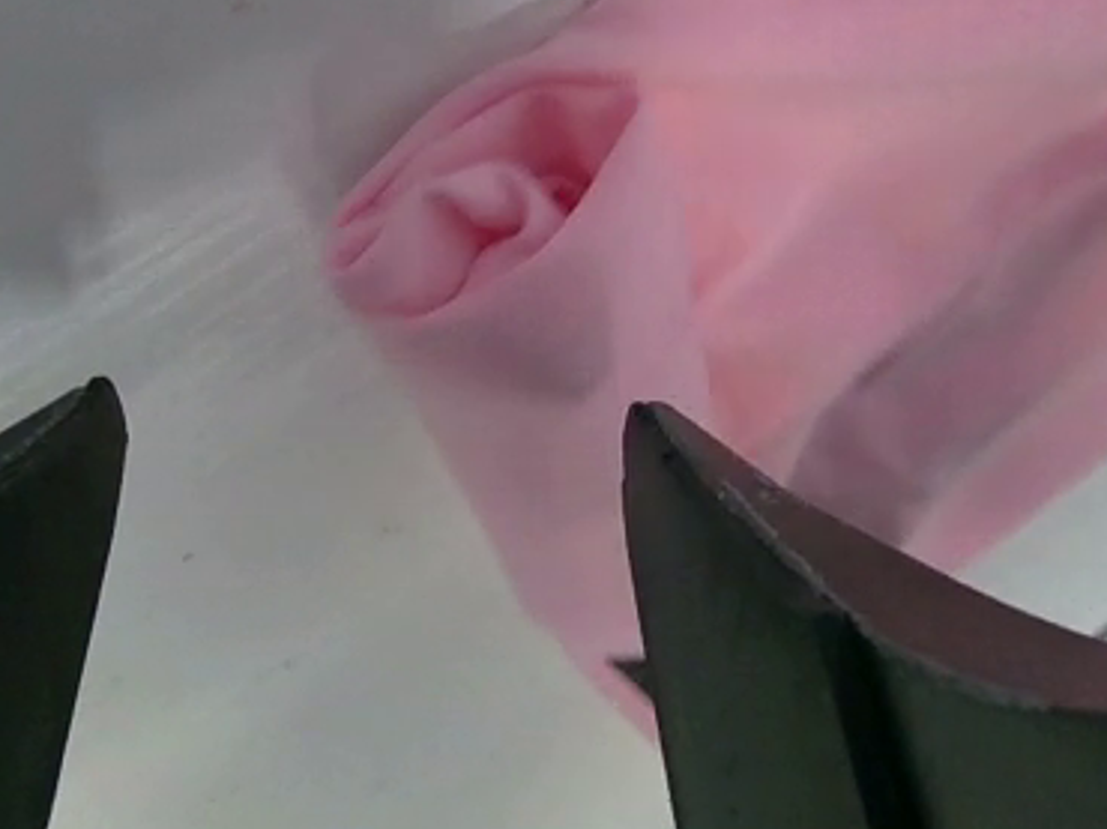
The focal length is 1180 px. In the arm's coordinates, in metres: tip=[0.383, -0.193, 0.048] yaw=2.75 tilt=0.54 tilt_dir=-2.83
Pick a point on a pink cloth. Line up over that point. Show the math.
Pink cloth: pixel (857, 187)
Spot straight below the gripper: (285, 290)
Gap right in the picture ≈ 0.104 m
Gap up in the picture ≈ -0.001 m
Picture right, in the arm's axes = (cos(yaw), sin(yaw)) = (cos(2.75), sin(2.75)) = (-0.924, 0.382)
Picture up, in the arm's axes = (-sin(yaw), cos(yaw)) = (-0.382, -0.924)
Move = gap right · picture right + gap up · picture up = 0.104 · (-0.924, 0.382) + (-0.001) · (-0.382, -0.924) = (-0.096, 0.041) m
Goal = tip + move = (0.383, -0.193) + (-0.096, 0.041) = (0.287, -0.152) m
Length of the move = √((-0.096)² + 0.041²) = 0.104 m
Lined up already (within 0.02 m)? 0.104 ≥ 0.02, so no
